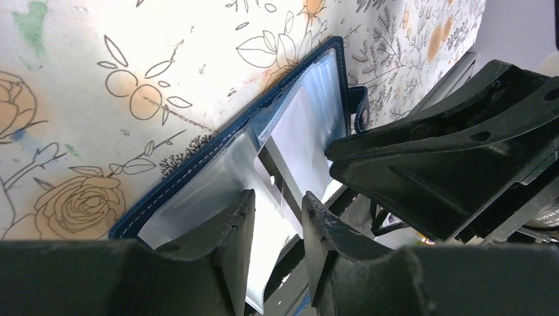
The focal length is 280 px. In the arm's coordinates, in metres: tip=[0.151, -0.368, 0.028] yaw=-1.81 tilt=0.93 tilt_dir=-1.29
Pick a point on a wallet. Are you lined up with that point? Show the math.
Wallet: pixel (299, 116)
Where the gripper would land if lowered straight down: (270, 193)
Error right in the picture: about 0.023 m
Error up in the picture: about 0.037 m
Picture right, in the arm's axes = (cos(yaw), sin(yaw)) = (cos(-1.81), sin(-1.81)) = (-0.237, -0.972)
Picture up, in the arm's axes = (-sin(yaw), cos(yaw)) = (0.972, -0.237)
Move = error right * picture right + error up * picture up = 0.023 * (-0.237, -0.972) + 0.037 * (0.972, -0.237) = (0.031, -0.031) m
Goal = tip + move = (0.151, -0.368) + (0.031, -0.031) = (0.182, -0.399) m
Length of the move = sqrt(0.031^2 + (-0.031)^2) = 0.044 m
Lined up (within 0.02 m)? 0.044 >= 0.02, so no
